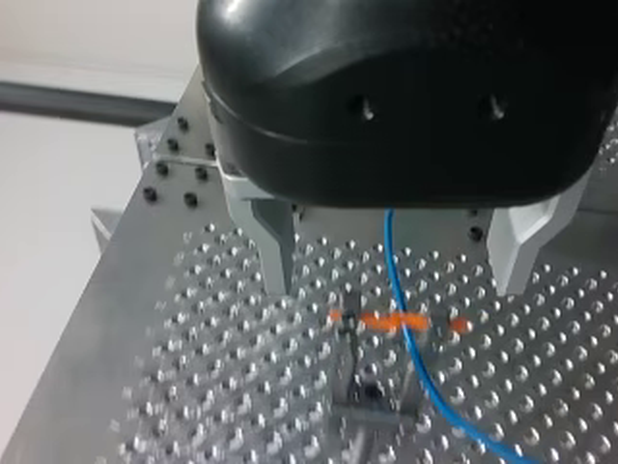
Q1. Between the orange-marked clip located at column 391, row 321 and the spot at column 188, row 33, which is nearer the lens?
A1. The orange-marked clip located at column 391, row 321.

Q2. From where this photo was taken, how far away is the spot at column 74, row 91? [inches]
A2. 23.1 inches.

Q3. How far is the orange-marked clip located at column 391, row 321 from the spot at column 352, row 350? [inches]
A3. 0.7 inches.

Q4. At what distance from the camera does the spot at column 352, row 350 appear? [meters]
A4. 0.174 meters.

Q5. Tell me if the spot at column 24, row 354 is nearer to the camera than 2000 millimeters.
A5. Yep.

